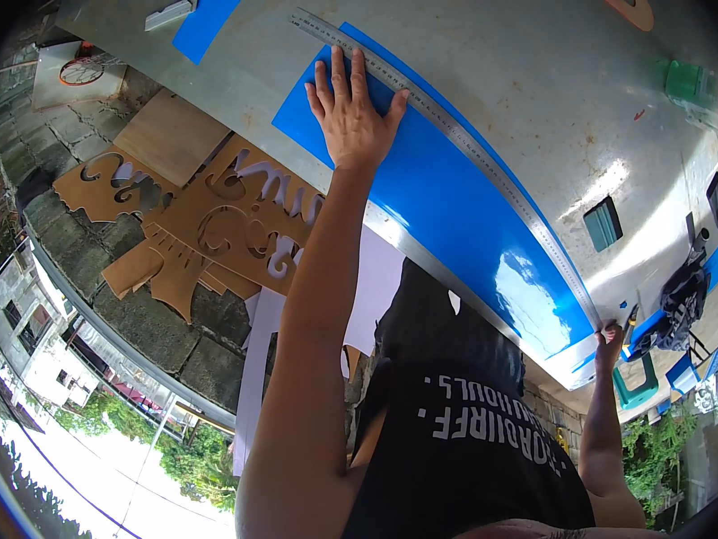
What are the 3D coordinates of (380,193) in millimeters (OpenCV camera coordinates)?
(33, -122, 432)

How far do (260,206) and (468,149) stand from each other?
1.007 m

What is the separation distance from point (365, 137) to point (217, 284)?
2.744 ft

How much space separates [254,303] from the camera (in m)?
0.967

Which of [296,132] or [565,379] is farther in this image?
[565,379]

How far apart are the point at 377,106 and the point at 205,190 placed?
3.275ft

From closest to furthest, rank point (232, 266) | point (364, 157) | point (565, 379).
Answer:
point (364, 157) < point (565, 379) < point (232, 266)

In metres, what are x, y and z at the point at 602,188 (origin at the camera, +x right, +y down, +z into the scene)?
(0.408, -0.137, 0.311)

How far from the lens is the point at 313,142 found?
37.8 centimetres

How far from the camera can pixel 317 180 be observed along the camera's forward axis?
43.4 centimetres

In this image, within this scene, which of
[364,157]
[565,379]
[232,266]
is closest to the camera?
[364,157]

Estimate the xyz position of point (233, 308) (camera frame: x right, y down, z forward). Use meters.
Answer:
(-0.461, 0.143, 0.936)

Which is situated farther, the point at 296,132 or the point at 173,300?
the point at 173,300

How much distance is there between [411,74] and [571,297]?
54.4 centimetres

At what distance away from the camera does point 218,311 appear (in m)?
0.894

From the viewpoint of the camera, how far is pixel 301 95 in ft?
1.114

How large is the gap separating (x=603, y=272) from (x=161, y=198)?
1479 millimetres

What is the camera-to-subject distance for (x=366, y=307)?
1.229 meters

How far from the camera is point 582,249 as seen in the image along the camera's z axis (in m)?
0.392

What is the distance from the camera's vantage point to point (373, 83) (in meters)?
0.323

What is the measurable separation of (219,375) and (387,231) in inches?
27.83

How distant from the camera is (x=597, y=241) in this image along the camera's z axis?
0.373m

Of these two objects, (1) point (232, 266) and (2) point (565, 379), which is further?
(1) point (232, 266)
